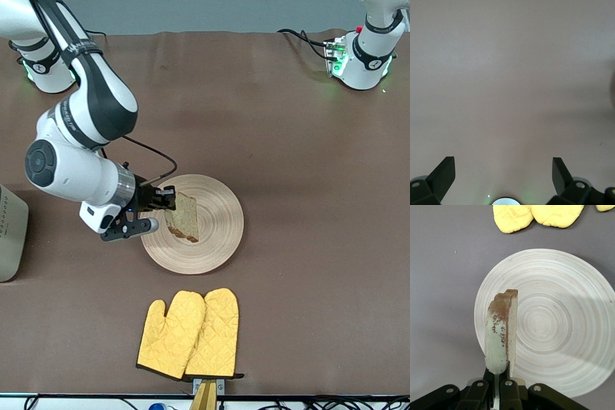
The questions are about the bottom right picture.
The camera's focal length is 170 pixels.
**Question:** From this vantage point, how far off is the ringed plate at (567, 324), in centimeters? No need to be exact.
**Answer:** approx. 34 cm

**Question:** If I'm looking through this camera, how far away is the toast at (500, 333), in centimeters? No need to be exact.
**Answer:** approx. 14 cm

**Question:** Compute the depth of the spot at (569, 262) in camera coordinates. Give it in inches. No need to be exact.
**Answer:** approx. 12 in

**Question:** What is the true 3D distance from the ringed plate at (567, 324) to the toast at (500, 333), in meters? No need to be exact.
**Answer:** approx. 0.23 m

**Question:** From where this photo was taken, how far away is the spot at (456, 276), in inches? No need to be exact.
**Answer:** approx. 18 in

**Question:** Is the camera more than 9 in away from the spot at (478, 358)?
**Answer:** yes

